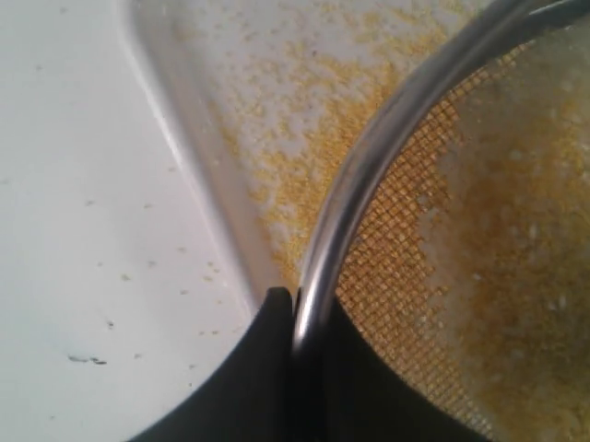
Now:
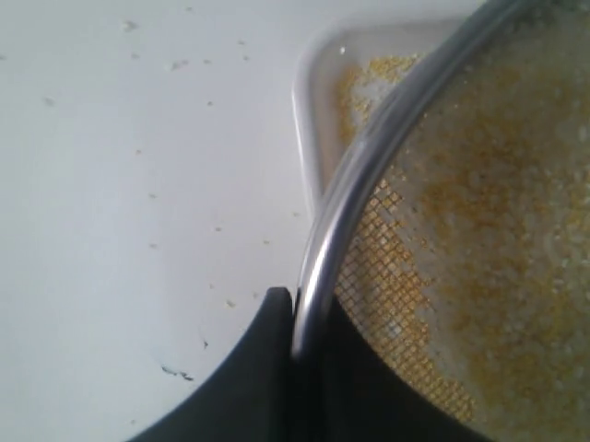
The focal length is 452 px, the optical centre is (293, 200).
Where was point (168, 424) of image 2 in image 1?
on the gripper
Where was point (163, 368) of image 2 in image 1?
[70, 358]
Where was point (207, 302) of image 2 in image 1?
[102, 281]
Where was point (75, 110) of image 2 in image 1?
out of view
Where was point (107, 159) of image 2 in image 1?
out of view
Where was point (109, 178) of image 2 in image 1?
out of view
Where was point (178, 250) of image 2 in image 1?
[55, 233]
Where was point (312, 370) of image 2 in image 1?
on the gripper
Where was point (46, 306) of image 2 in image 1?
out of view
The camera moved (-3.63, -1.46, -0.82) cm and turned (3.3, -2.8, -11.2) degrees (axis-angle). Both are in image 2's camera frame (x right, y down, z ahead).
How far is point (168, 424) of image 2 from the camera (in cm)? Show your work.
Same point in image 1: it moves with the camera, so can't triangulate
Depth by eye ≈ 6.2 cm
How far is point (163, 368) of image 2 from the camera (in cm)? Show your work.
Same point in image 1: (70, 358)
Lens distortion: small
With the camera's turn undone = (70, 358) rotated by (-3.3, 2.8, 11.2) degrees = (64, 339)
Shift in x = 64 − 163 = -99 px
Pixels from centre = 64 − 293 = -229 px
Depth = (focal length × move right − pixels from centre × move ahead) ÷ shift = (452 × (-3.63) − (-229) × (-0.82)) ÷ (-99) = (-1640.76 − 187.78) ÷ (-99) = -1828.54 ÷ (-99) = 18.5 cm
